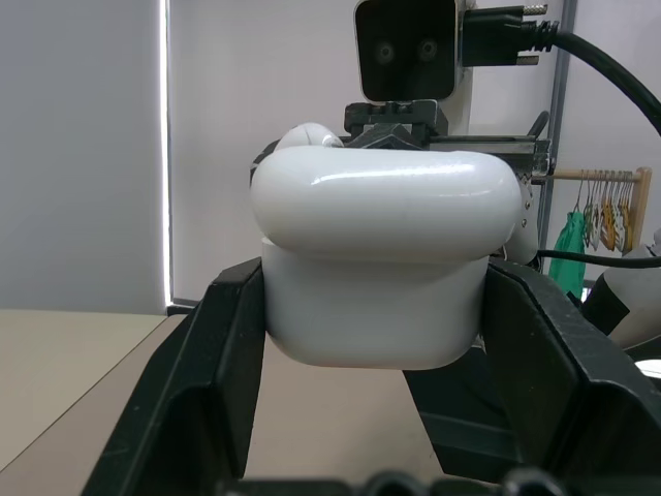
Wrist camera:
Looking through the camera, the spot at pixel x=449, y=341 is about 8.9 centimetres away.
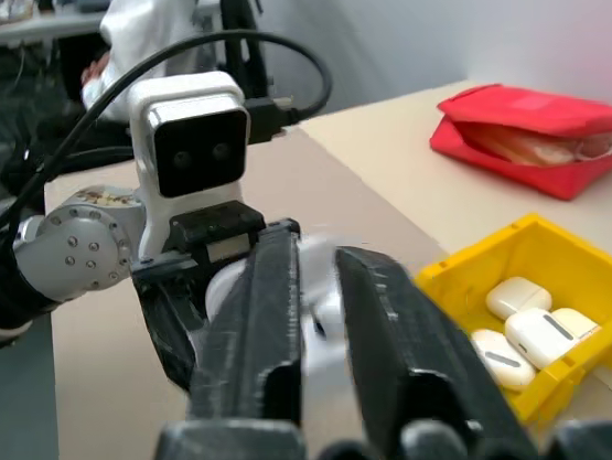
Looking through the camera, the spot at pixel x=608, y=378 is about 34.6 centimetres away.
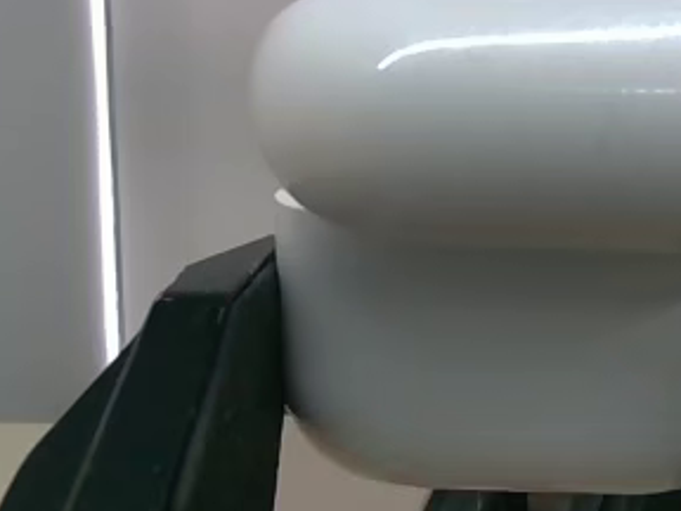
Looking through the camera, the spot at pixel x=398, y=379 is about 8.9 centimetres away.
